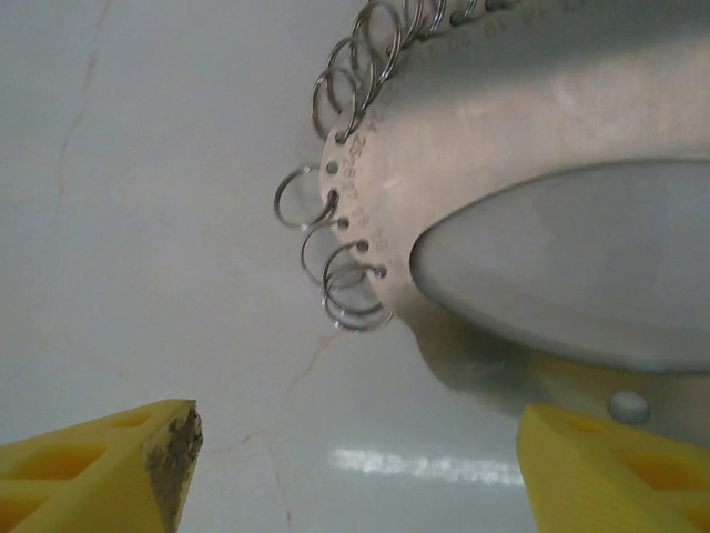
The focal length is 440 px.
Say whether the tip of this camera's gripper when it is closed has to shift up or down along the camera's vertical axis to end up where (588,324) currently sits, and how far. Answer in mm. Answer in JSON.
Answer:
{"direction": "up", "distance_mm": 18}

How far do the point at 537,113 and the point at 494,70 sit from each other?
17 mm

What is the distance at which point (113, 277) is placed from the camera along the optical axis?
0.677ft

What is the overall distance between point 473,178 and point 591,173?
0.03 m

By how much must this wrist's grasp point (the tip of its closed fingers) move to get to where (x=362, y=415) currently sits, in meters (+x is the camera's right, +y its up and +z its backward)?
(0.002, -0.018, -0.057)

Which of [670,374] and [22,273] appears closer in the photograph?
[670,374]

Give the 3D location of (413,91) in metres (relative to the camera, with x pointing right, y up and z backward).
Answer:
(0.018, 0.053, -0.131)

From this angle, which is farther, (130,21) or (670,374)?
(130,21)

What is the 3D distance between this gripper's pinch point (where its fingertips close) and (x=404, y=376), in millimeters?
51

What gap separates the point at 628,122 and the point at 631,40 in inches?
0.76

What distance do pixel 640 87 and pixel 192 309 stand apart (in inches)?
6.70

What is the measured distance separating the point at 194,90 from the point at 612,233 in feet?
0.51

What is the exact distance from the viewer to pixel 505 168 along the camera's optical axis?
0.398 ft

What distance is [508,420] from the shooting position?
12.8cm

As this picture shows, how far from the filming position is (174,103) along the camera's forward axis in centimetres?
17.7

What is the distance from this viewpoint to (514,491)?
130mm

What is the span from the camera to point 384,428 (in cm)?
14.8

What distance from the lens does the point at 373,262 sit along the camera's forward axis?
14.3 cm

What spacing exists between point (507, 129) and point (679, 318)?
2.54 inches

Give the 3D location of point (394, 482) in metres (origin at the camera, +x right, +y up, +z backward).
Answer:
(0.014, -0.074, -0.148)

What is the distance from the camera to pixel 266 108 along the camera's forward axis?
0.512ft

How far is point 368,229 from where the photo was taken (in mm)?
142

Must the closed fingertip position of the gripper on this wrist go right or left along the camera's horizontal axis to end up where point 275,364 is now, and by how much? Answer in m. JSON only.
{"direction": "left", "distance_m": 0.031}

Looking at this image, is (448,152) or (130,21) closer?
(448,152)

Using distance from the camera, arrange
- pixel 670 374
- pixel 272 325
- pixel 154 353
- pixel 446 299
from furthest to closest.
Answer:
pixel 154 353
pixel 272 325
pixel 446 299
pixel 670 374

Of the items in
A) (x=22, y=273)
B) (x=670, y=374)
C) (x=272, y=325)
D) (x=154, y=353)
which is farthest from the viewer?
(x=22, y=273)

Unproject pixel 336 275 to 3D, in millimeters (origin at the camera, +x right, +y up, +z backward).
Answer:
(-5, -3, -149)
